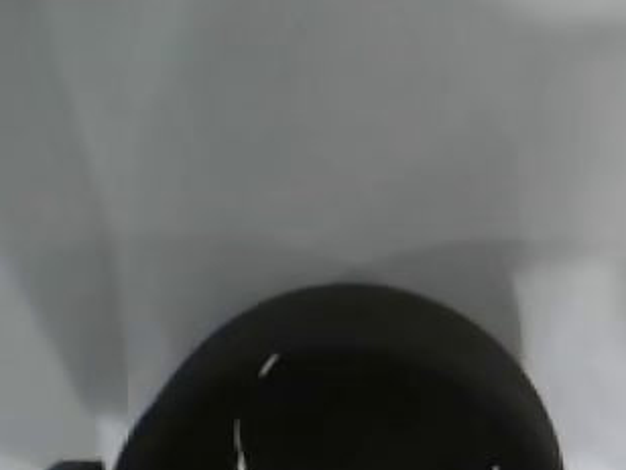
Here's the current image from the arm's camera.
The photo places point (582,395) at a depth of 0.138 m.
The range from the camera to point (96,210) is 0.138 m.
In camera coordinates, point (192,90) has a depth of 0.130 m.
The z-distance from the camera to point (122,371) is 0.146 m.
